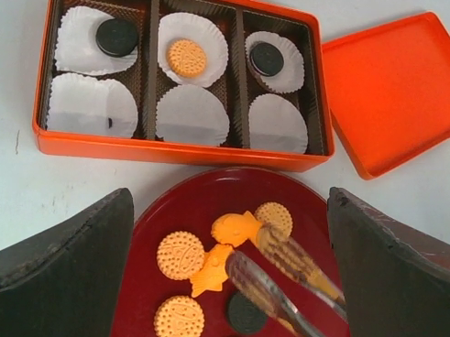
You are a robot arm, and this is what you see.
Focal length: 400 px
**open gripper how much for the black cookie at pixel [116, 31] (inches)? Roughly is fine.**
2

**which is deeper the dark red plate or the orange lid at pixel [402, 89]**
orange lid

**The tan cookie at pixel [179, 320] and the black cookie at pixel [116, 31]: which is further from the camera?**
black cookie

